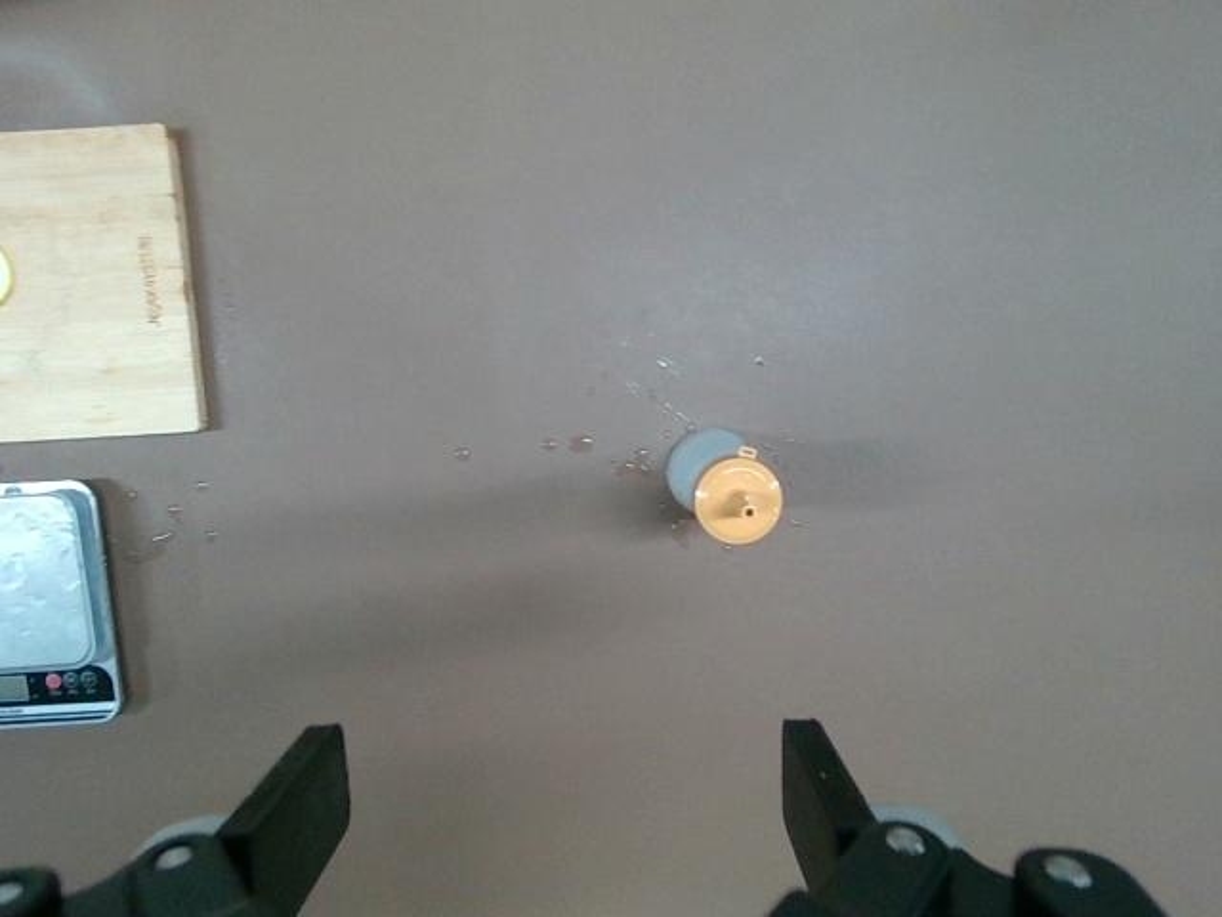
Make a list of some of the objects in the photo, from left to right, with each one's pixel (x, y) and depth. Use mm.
digital kitchen scale: [58, 644]; 595 mm
wooden cutting board: [98, 333]; 587 mm
bottle with orange cap: [713, 472]; 449 mm

